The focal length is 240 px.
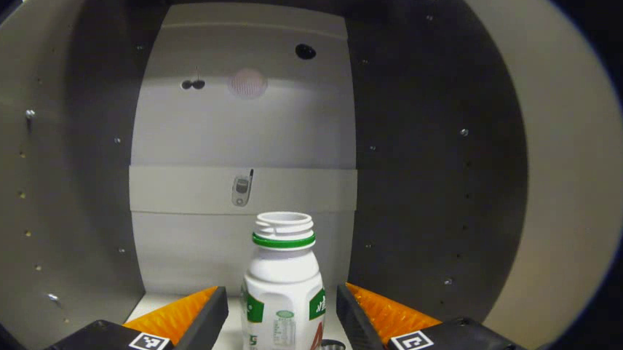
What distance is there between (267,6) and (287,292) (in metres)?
0.495

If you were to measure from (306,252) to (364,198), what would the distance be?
0.732 feet

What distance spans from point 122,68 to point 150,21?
0.125 m

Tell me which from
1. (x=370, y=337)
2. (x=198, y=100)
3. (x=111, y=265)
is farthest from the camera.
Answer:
(x=198, y=100)

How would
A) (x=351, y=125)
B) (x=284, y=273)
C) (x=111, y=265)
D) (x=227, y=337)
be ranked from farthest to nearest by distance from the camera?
(x=351, y=125) → (x=227, y=337) → (x=111, y=265) → (x=284, y=273)

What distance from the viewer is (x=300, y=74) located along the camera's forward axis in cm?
34.6

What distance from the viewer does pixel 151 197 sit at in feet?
0.864

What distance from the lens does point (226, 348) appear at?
0.189m

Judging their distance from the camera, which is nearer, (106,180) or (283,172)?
(106,180)

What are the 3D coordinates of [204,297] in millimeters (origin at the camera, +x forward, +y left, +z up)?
(115, 64, -88)

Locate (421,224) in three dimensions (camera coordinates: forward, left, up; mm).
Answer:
(231, -123, -60)

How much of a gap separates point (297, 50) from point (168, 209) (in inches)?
13.86

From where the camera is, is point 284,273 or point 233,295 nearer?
point 284,273

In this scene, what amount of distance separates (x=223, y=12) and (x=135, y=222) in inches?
16.87

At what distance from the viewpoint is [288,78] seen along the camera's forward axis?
33.9 cm

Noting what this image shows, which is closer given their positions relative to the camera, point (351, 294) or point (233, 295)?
point (351, 294)

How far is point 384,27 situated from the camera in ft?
0.870

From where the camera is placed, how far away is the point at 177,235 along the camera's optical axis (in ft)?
0.907

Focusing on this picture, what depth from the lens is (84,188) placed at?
14.6 centimetres

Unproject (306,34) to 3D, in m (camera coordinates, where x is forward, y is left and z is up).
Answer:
(0.352, 0.000, 0.289)

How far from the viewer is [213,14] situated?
0.292m

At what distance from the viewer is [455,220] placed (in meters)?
0.187

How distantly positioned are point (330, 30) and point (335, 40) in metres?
0.028
